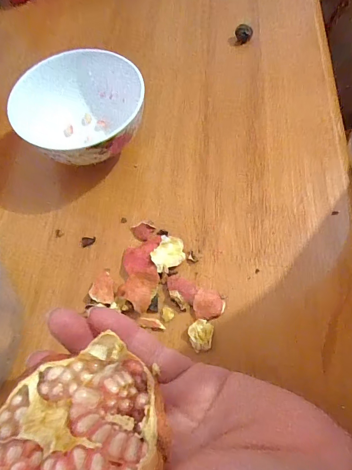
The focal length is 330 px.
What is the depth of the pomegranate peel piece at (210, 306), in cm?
21.2
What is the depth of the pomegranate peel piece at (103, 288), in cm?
22.2
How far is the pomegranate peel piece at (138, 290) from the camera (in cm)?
21.5
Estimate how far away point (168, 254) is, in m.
0.222
